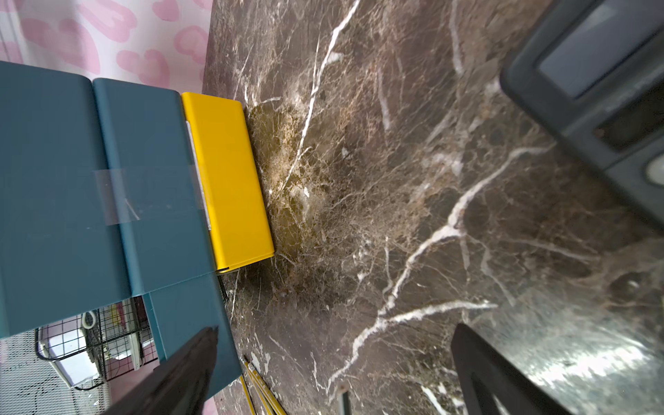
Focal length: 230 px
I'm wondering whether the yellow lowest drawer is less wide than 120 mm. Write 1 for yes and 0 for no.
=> 1
